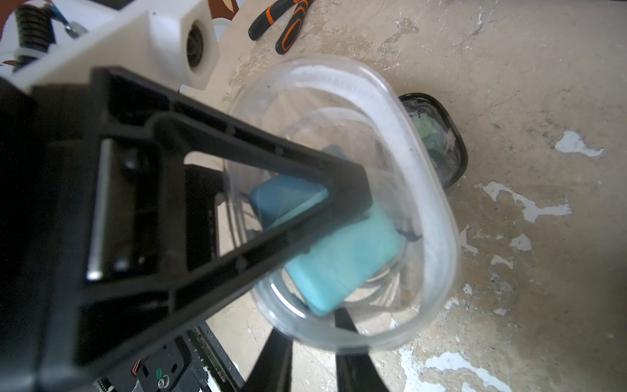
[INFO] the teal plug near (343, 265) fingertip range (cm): 3.7
